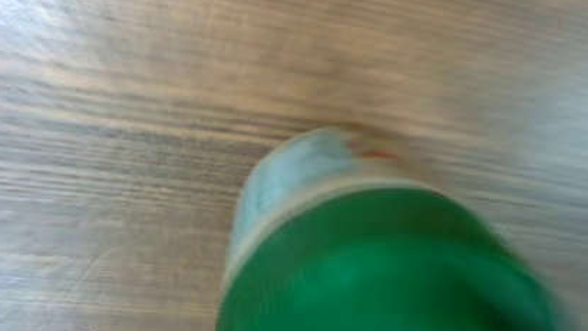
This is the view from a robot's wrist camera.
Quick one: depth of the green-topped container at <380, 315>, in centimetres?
Around 6.9 cm.

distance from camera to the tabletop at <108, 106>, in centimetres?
Around 14.7 cm.

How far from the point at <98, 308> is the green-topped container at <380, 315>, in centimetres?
Around 12.9 cm.

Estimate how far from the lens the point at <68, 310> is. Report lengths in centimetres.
Around 16.6 cm.

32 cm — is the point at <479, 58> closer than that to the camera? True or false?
True.

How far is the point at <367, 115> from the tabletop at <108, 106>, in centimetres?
Around 7.9 cm.

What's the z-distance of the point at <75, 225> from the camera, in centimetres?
Around 15.8 cm.

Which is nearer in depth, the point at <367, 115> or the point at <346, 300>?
The point at <346, 300>.

